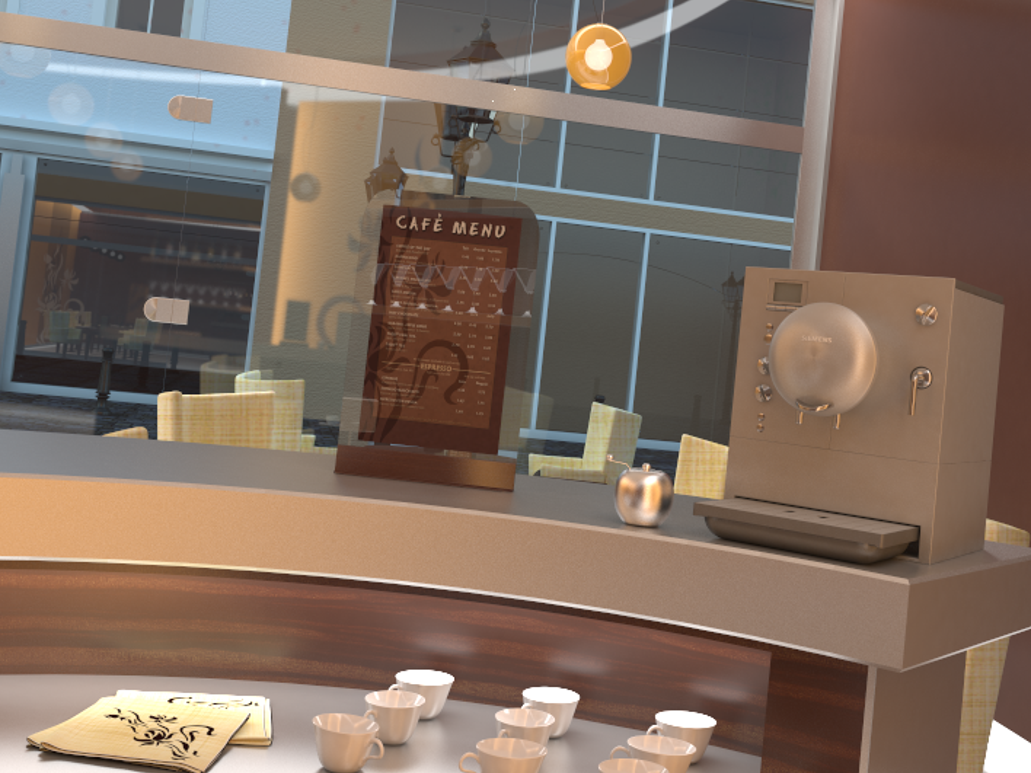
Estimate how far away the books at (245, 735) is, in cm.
155.5
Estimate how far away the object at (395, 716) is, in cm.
154.7
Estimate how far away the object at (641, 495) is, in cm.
161.7
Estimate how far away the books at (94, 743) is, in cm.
147.5
